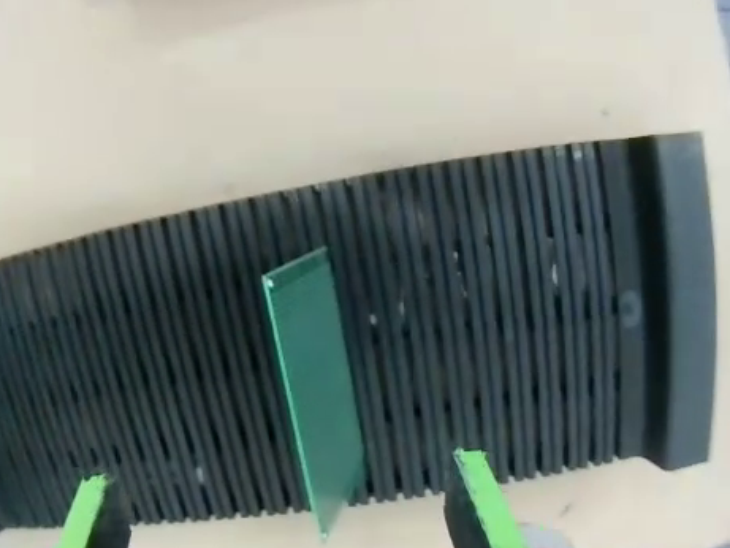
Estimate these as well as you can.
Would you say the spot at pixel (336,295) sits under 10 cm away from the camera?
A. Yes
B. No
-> B. No
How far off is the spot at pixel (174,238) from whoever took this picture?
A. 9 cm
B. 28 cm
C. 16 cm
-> B. 28 cm
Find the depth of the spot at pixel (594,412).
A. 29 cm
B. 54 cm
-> A. 29 cm
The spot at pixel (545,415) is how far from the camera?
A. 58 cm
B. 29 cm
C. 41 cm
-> B. 29 cm
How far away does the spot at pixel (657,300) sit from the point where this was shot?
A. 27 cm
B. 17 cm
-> A. 27 cm
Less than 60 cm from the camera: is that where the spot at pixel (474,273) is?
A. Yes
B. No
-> A. Yes
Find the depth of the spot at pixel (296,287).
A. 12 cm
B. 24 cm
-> B. 24 cm
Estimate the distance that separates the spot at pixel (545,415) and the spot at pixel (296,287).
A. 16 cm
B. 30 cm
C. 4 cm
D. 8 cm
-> A. 16 cm
